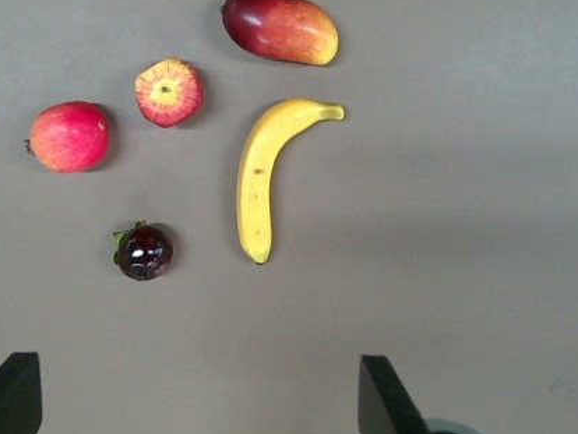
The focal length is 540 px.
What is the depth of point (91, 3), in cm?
58.4
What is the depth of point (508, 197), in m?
0.598
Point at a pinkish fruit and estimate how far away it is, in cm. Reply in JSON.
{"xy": [168, 88], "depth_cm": 53.1}
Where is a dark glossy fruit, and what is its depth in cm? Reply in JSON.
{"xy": [143, 253], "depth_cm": 57.3}
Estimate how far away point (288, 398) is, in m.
0.644
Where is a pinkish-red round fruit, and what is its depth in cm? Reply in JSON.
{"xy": [69, 134], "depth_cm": 53.7}
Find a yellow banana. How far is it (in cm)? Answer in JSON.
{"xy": [292, 116], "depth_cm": 56.3}
